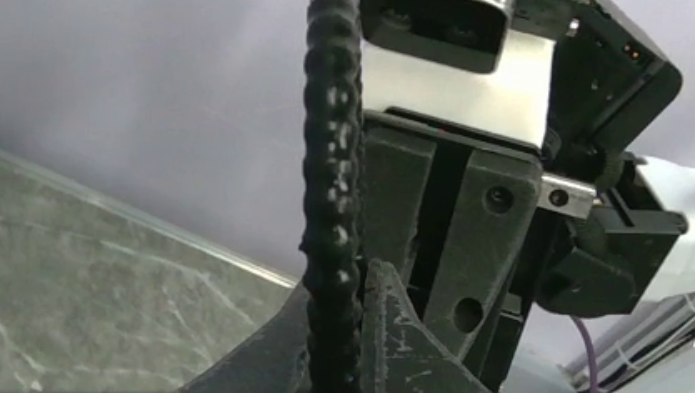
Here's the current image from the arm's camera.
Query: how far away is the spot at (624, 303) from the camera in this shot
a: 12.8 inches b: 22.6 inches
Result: a
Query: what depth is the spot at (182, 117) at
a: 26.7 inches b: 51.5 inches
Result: a
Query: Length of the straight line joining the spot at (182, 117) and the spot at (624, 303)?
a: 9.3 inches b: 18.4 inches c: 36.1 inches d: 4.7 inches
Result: b
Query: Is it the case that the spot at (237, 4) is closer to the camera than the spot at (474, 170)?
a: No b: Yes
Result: a
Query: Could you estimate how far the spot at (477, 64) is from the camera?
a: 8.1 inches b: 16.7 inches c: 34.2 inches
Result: a
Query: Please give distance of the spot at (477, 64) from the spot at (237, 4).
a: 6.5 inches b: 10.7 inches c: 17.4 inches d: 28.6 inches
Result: c
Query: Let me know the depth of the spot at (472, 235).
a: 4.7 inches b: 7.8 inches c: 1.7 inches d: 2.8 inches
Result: b
